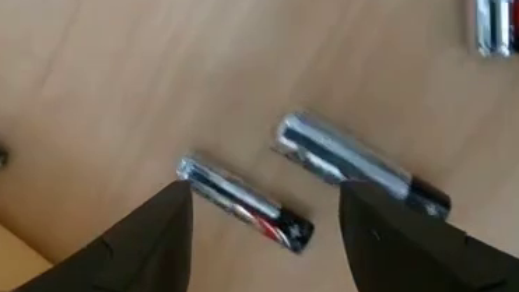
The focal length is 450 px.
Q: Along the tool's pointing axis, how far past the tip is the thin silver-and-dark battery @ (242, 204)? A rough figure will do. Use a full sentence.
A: Ignoring sideways offset, the thin silver-and-dark battery @ (242, 204) is ahead of the fingertips along the approach axis by 2 centimetres.
